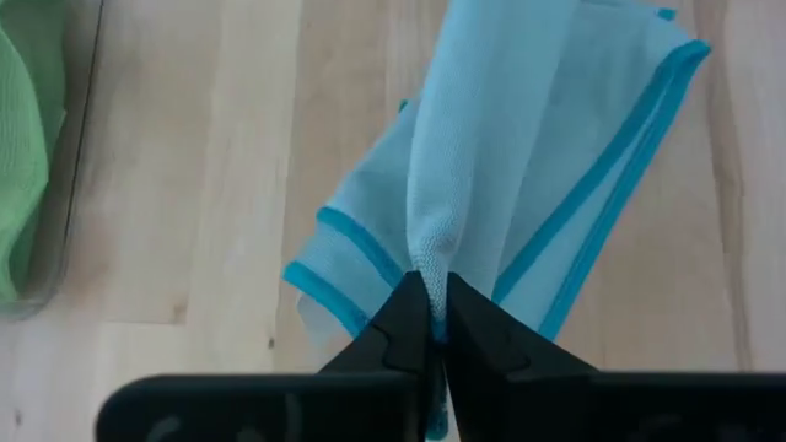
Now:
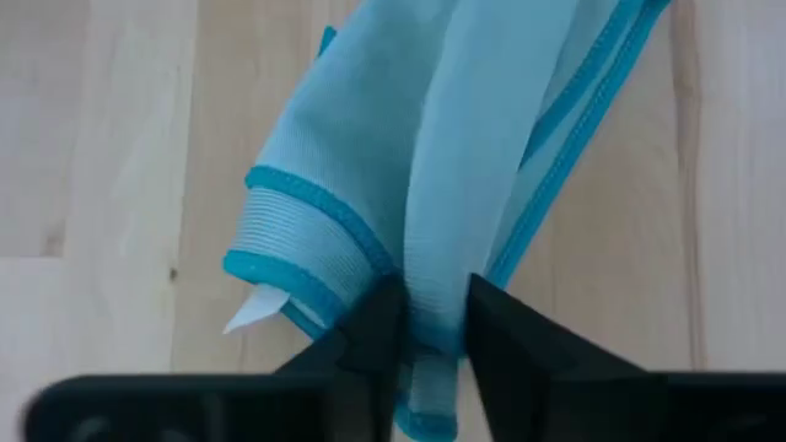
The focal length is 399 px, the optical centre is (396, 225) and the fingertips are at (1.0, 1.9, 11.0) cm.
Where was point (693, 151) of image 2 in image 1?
[737, 237]
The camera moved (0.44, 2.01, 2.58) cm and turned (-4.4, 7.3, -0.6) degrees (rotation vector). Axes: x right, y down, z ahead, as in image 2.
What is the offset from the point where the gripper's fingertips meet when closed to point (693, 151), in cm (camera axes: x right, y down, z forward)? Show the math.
Same point in image 1: (737, 237)
Lens distortion: small
Without the rotation = (737, 237) rotated by (4.4, -7.3, 0.6) degrees = (657, 210)
Shift in y = 210 - 151 = 59 px
Pixels from centre = 210 - 225 = -15 px
Depth = (focal length * move down - pixels from centre * move ahead) / shift = (399 * 2.01 - (-15) * 2.58) / 59 = (801.99 - (-38.7)) / 59 = 840.69 / 59 = 14.2 cm
Right of the camera: about 10.7 cm
Down from the camera: about -2.7 cm
From the fingertips = (right, down, depth) - fingertips = (10.7, -2.7, 14.2) - (1.0, 1.9, 11.0) = (9.7, -4.6, 3.2) cm
Would the fingertips close on that exact spot? no
